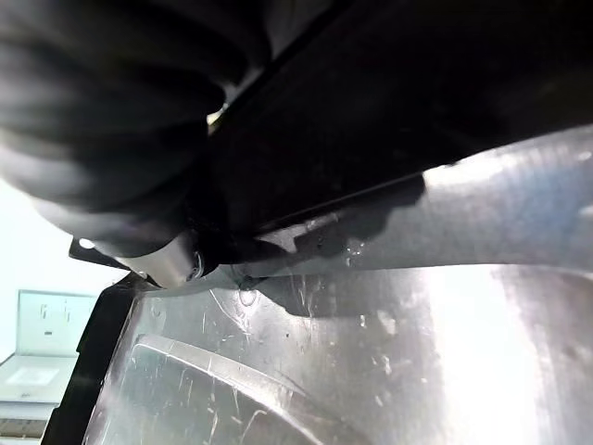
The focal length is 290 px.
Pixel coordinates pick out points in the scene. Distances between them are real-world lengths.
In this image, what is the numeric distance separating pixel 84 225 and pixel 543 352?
0.111m

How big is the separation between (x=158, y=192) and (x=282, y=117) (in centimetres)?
4.5

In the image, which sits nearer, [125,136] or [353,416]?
[125,136]

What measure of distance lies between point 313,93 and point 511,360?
8.4cm

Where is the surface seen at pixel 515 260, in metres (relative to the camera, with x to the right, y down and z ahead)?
(0.053, 0.005, 0.067)

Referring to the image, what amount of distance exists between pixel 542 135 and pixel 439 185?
0.023 metres

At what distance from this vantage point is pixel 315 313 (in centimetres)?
9.7

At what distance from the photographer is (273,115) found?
95 mm

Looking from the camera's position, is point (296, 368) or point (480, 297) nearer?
point (480, 297)

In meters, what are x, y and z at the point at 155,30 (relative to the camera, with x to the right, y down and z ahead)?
(-0.022, -0.036, 0.050)

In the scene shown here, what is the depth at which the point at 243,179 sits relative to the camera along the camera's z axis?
0.362ft

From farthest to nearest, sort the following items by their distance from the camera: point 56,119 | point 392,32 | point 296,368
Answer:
point 296,368 > point 392,32 > point 56,119

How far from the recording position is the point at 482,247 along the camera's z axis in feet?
0.234

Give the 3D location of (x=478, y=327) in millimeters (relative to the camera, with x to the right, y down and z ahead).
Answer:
(46, 21, 69)

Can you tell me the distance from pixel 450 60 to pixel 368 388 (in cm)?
9.0

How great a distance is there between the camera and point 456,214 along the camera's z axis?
0.248 feet

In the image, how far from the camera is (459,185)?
76mm

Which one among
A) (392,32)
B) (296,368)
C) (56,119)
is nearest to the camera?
(56,119)

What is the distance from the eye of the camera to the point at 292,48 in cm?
7.9

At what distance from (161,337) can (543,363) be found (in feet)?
0.546

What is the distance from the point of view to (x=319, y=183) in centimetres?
10.2

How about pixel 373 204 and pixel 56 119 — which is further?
pixel 373 204

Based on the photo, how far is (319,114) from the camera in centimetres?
9.1
